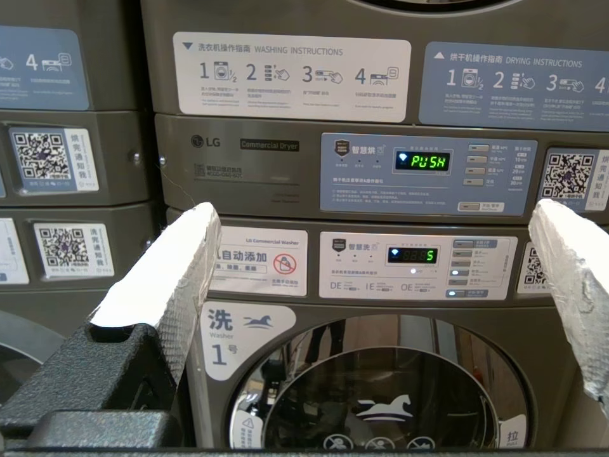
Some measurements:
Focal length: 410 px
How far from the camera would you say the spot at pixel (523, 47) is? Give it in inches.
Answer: 18.4 inches.
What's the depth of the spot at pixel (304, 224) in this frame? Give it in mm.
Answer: 573 millimetres.
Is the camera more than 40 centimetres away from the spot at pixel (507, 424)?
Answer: Yes.
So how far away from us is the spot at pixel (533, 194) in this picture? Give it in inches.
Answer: 21.1 inches.
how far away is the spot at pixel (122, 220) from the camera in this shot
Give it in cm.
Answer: 62.8 centimetres.
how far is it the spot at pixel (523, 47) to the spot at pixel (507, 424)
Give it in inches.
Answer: 24.3 inches.
